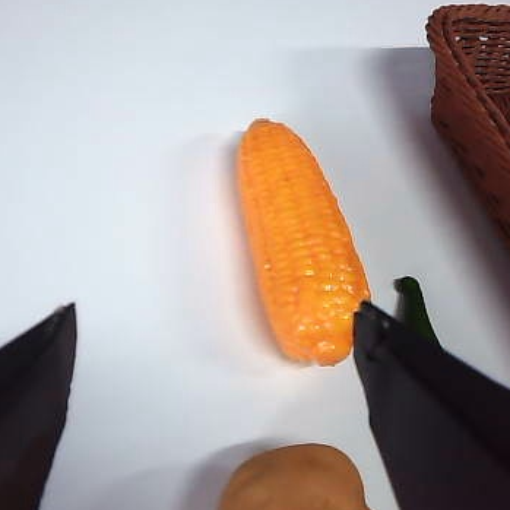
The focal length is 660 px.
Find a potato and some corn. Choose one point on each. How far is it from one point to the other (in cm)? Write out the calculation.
Potato: at (301, 500), depth: about 23.3 cm
Corn: at (301, 237), depth: about 30.5 cm
Offset in the image plane: about 8.8 cm
Depth offset = 30.5 - 23.3 = 7.2 cm
Total distance = sqrt(offset in the image plane^2 + depth offset^2) = sqrt(8.8^2 + 7.2^2) = 11.4 cm
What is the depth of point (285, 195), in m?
0.321
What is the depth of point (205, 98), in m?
0.399
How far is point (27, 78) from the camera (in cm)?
36.8
